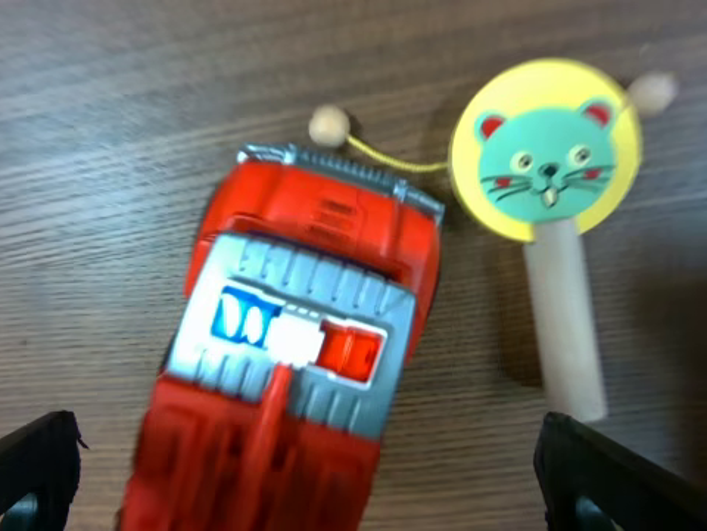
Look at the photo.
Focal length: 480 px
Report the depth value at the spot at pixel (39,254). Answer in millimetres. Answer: 147 millimeters.
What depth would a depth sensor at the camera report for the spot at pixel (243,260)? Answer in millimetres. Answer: 83 millimeters.
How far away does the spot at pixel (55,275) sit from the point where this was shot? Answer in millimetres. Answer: 148 millimeters.
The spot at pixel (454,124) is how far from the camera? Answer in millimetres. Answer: 145 millimeters.
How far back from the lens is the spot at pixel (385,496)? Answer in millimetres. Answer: 162 millimeters.
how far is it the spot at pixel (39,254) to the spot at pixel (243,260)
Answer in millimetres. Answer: 105 millimeters.
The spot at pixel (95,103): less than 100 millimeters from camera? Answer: No.
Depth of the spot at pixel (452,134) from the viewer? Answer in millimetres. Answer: 141 millimeters.
